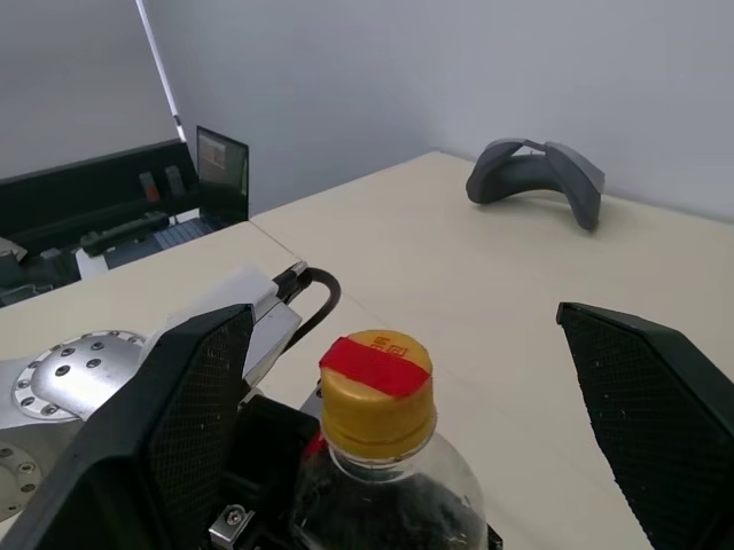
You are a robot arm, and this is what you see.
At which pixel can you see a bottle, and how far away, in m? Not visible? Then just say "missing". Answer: x=385, y=482, 0.10 metres
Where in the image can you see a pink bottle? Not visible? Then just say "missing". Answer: missing
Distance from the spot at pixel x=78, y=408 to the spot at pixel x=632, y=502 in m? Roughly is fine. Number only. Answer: 0.18
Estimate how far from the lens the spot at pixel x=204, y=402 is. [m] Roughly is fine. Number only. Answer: 0.07
